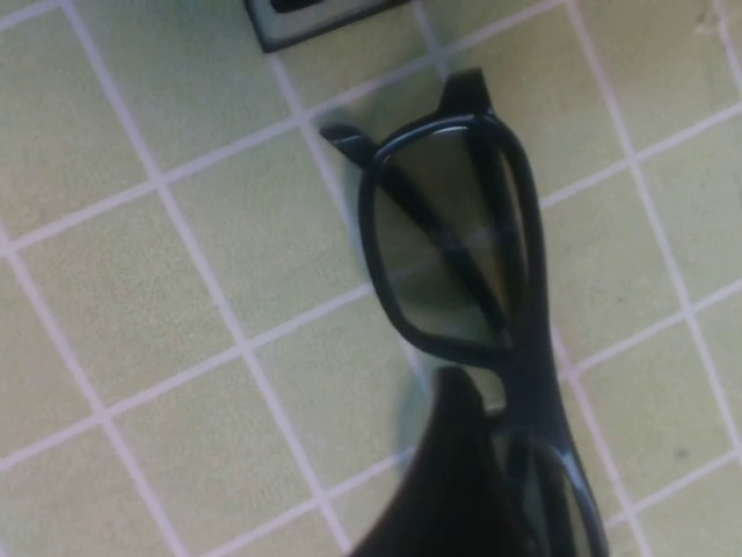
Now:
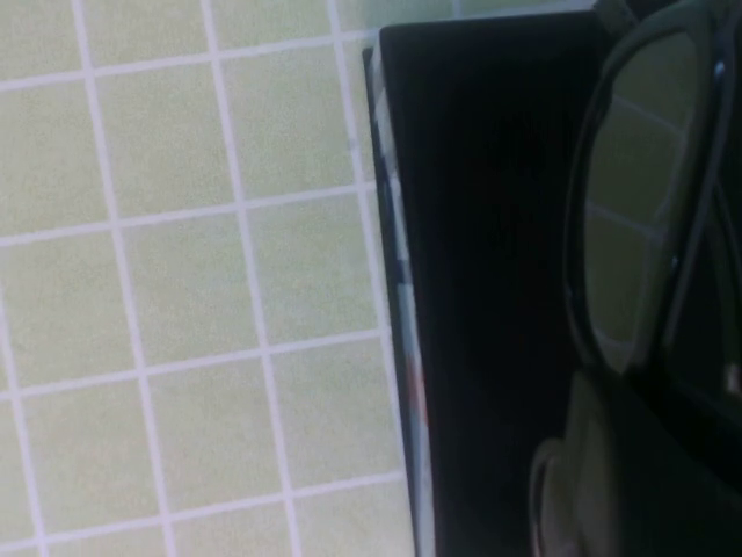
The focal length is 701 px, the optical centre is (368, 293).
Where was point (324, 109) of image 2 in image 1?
out of view
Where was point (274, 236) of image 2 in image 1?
out of view
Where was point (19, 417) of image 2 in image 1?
out of view
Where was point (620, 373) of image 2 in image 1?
on the gripper
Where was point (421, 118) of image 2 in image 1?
out of view
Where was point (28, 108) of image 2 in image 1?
out of view
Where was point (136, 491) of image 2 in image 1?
out of view
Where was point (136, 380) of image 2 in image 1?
out of view
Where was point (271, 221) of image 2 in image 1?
out of view
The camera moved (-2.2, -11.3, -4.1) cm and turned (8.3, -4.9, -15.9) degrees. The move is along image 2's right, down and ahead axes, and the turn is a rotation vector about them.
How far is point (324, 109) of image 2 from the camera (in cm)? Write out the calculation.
Same point in image 1: out of view, so can't triangulate
Estimated depth ≈ 22.4 cm
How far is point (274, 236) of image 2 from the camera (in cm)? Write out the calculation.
Same point in image 1: out of view, so can't triangulate
Estimated depth ≈ 22.3 cm
